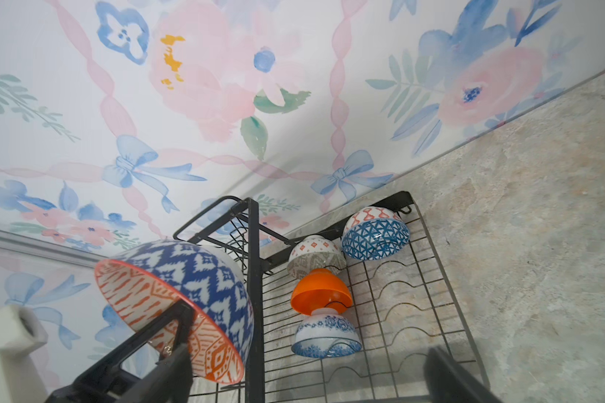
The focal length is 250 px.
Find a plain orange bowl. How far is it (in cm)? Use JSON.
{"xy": [321, 290], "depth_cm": 43.8}
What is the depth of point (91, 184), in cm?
49.2
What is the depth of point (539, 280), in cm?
33.4
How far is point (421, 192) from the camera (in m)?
0.481
